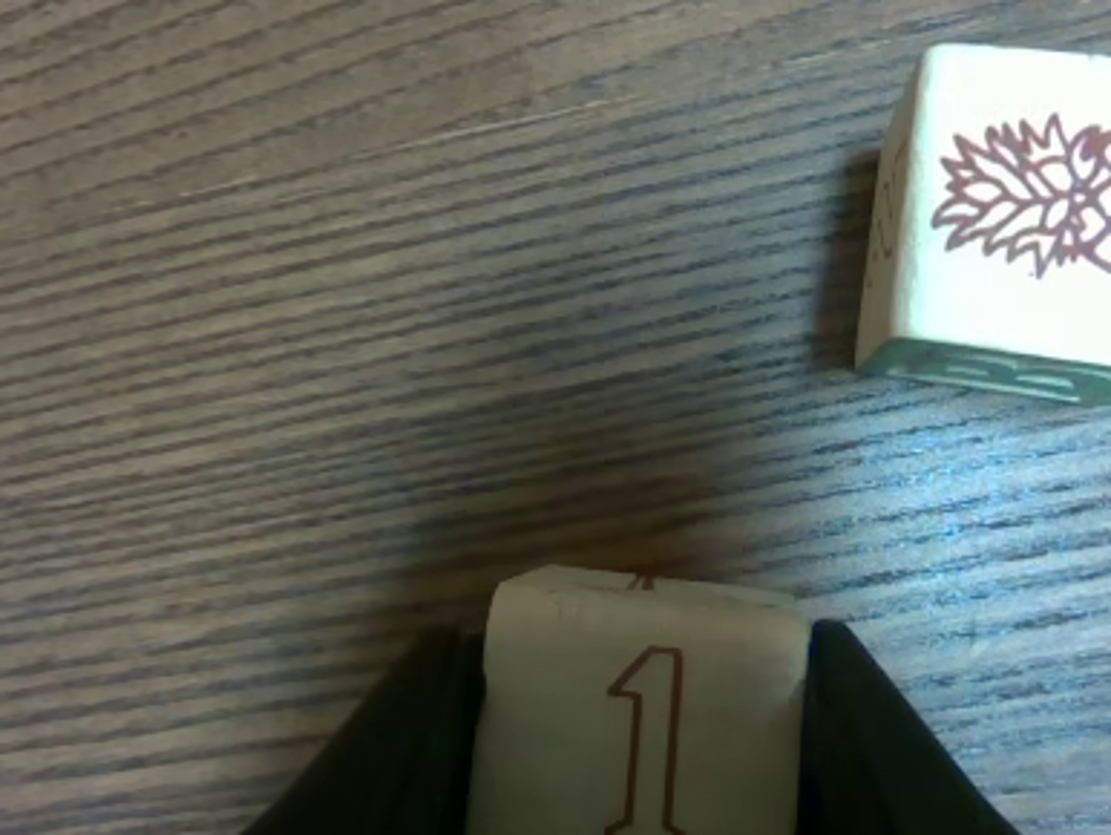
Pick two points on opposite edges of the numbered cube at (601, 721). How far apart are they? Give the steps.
Physical size ≈ 2.8 cm
Edge pixels: (483, 713), (799, 736)
Size in the image = √((799 − 483)² + (736 − 713)²) = 317 px
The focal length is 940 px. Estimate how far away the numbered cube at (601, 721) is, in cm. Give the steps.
Depth = focal length × physical size ÷ size in the image = 940 × 2.8 ÷ 317 = 8.3 cm
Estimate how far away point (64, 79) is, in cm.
14.3
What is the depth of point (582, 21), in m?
0.13
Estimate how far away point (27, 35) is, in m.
0.15
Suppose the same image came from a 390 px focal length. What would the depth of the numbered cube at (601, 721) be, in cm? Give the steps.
Depth = focal length × physical size ÷ size in the image = 390 × 2.8 ÷ 317 = 3.4 cm
